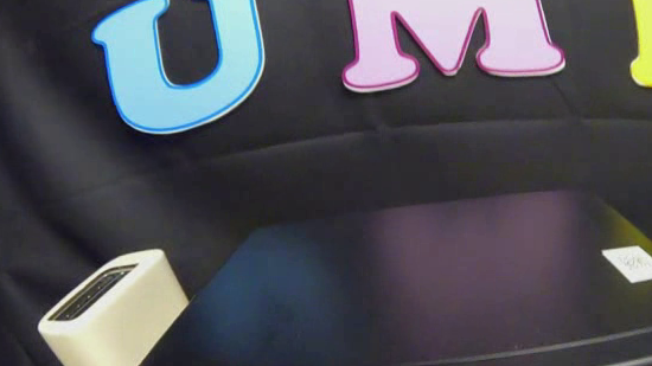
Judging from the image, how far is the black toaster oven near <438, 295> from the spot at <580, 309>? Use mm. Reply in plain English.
Somewhere around 75 mm.
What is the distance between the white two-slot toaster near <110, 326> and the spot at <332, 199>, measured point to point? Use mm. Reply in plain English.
398 mm or so.
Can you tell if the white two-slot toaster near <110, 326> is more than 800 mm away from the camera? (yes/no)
no
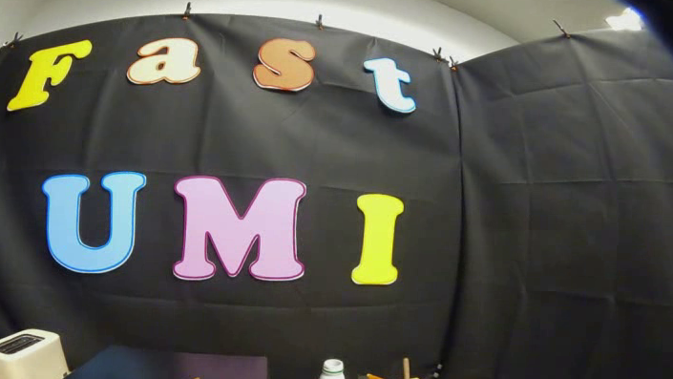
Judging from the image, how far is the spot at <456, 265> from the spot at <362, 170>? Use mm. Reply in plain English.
Somewhere around 523 mm.
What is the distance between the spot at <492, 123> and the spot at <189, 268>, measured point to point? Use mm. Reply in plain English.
1171 mm or so.
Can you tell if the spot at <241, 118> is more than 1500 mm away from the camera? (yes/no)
no
